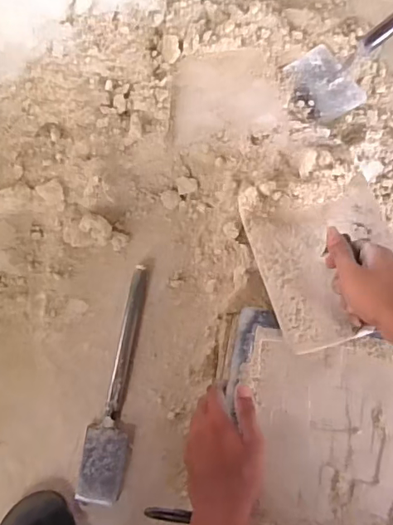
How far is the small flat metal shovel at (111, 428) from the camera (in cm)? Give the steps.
Edges: (144, 264), (95, 506)
Real span ≈ 33.0 cm
Span in pixels = sqrt((144 - 95)^2 + (506 - 264)^2) = 247 px
Focal length ≈ 490 px
Distance = focal length * real span / span in pixels = 490 * 33.0 / 247 = 65.5 cm
